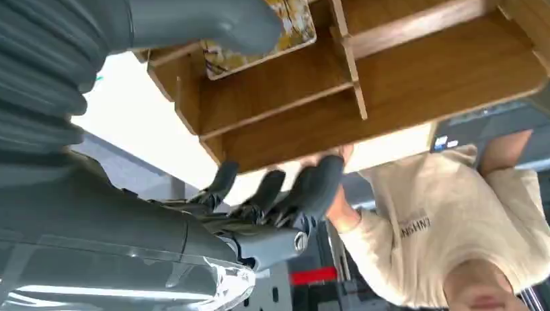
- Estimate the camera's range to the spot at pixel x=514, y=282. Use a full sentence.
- The camera's distance to the spot at pixel x=514, y=282 comes out to 668 millimetres.
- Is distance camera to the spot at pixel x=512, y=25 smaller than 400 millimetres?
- yes
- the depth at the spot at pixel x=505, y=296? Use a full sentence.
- The spot at pixel x=505, y=296 has a depth from the camera of 542 millimetres.
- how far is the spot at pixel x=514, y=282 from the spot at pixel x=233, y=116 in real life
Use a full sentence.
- Between the spot at pixel x=233, y=116 and the spot at pixel x=514, y=282, the distance is 823 millimetres.
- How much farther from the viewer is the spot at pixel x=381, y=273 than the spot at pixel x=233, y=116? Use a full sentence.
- Behind the spot at pixel x=233, y=116, at a greater camera distance, sits the spot at pixel x=381, y=273, by 539 millimetres.
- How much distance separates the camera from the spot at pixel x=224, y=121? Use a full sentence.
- In camera coordinates, the spot at pixel x=224, y=121 has a depth of 198 millimetres.
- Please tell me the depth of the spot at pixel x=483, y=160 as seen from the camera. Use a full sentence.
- From the viewpoint of this photo, the spot at pixel x=483, y=160 is 886 millimetres away.
